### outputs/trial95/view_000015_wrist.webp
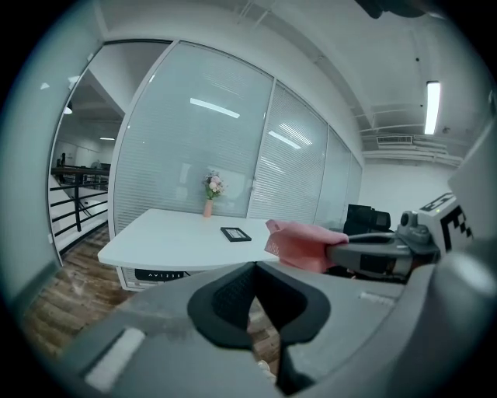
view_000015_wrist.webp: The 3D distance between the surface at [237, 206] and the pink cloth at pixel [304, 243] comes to 34.3 in.
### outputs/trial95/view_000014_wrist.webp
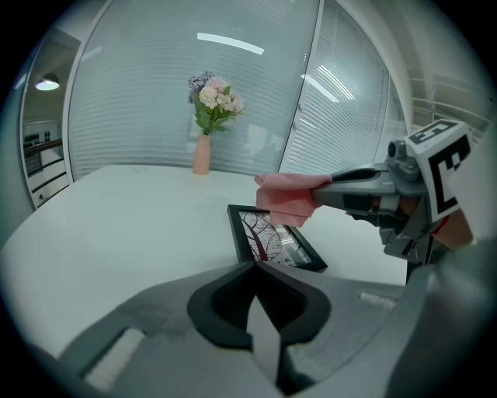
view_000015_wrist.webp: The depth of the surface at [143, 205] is 26.3 in.
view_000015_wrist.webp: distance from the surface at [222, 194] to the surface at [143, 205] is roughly 23.6 in
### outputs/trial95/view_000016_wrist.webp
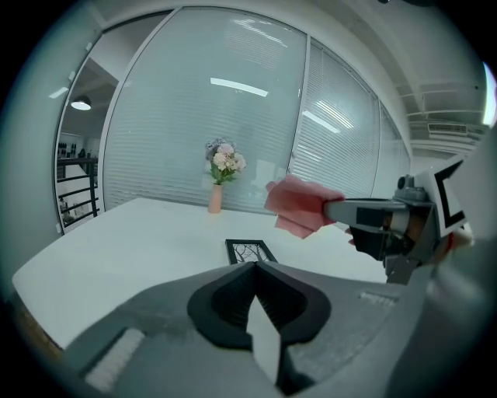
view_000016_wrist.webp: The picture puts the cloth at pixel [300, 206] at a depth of 6.5 in.
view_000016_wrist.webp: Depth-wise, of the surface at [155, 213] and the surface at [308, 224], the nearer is the surface at [308, 224].
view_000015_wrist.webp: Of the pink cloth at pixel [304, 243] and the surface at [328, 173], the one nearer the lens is the pink cloth at pixel [304, 243].
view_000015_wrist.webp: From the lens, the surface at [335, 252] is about 4.9 in away.
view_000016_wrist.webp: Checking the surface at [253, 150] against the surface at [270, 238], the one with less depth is the surface at [270, 238].
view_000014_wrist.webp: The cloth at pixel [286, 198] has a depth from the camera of 6.3 in.
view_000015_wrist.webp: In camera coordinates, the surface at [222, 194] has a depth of 36.5 in.
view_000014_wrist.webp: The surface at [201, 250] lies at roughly 5.1 in from the camera.
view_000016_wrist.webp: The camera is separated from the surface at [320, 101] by 21.9 in.
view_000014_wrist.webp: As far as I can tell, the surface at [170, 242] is 5.0 in from the camera.
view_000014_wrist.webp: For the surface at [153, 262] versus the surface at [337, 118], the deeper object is the surface at [337, 118].
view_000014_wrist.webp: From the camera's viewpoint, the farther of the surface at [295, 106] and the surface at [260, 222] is the surface at [295, 106].
